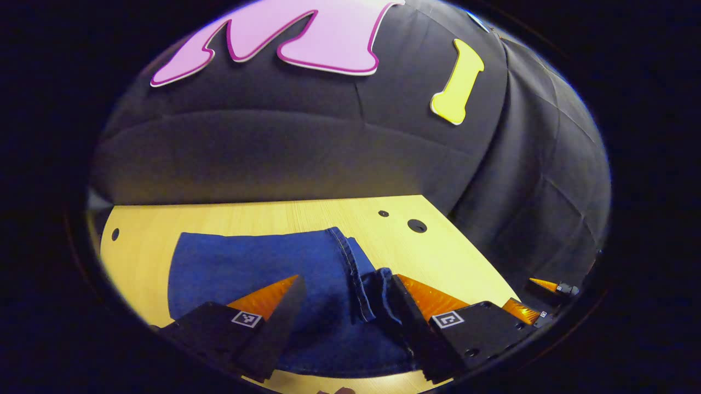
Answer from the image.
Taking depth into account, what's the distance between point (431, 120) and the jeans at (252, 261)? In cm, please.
Estimated: 43.6 centimeters.
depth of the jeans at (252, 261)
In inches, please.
Approximately 8.4 inches.
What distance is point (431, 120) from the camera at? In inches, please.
Point (431, 120) sits about 11.8 inches away.
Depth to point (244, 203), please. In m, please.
Looks like 0.329 meters.
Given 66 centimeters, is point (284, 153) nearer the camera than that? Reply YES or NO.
YES
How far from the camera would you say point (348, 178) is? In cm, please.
36.7 centimeters from the camera.
